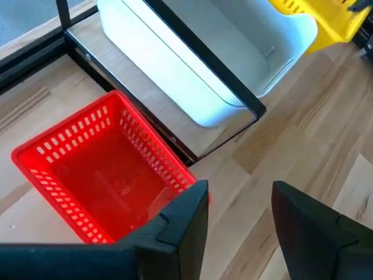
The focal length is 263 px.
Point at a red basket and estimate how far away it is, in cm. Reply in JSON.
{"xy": [98, 175], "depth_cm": 29.2}
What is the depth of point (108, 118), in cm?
29.1
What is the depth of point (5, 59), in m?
0.274
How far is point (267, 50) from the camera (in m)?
0.319
